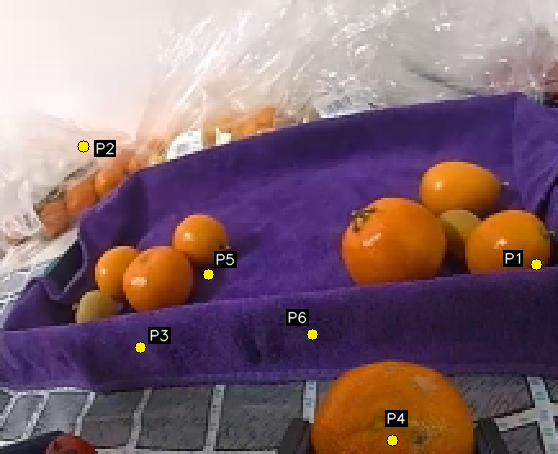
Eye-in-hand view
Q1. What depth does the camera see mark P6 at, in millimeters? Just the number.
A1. 159

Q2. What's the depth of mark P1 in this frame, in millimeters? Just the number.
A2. 150

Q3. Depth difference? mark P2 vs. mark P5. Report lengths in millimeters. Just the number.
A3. 192

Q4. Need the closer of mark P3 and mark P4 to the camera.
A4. mark P4

